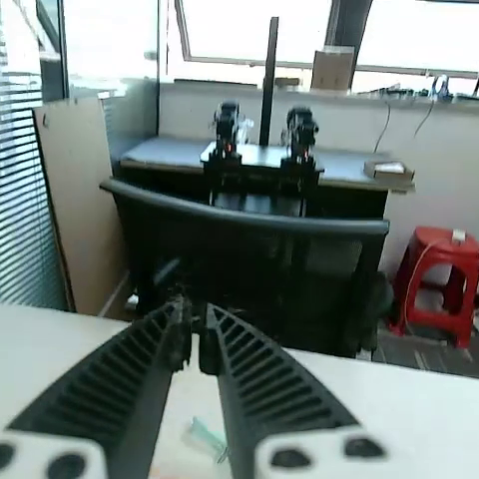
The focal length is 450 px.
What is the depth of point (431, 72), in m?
2.029
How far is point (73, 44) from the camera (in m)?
1.386
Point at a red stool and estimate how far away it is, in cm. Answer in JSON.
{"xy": [430, 248], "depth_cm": 195.6}
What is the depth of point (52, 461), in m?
0.072
